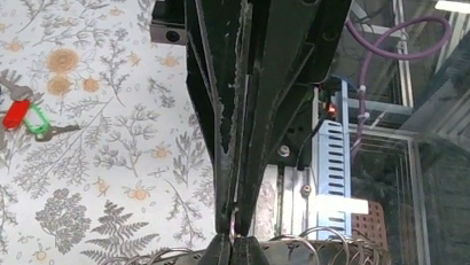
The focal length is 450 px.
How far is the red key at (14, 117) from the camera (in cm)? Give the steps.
Real size ≈ 4.1 cm
Edges: (8, 129), (24, 100)
Size in pixels = sqrt((24 - 8)^2 + (129 - 100)^2) = 33 px
Depth = focal length * real size / size in pixels = 450 * 4.1 / 33 = 55.9 cm
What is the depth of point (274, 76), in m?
0.137
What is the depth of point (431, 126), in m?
0.592
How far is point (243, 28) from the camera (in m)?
0.134
